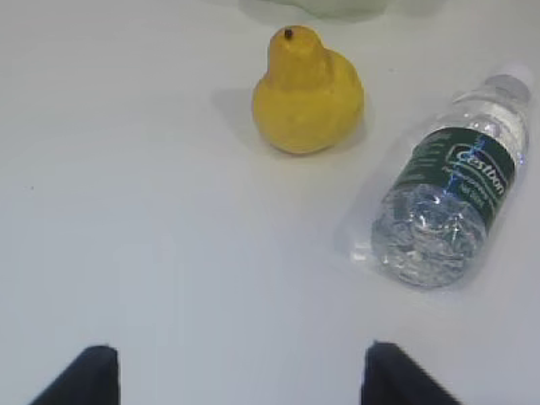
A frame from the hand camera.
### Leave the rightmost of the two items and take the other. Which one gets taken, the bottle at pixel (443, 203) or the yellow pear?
The yellow pear

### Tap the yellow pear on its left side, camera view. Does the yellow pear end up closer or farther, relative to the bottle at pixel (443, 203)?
Closer

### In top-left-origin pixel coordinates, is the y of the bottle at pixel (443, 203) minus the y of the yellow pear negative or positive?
Positive

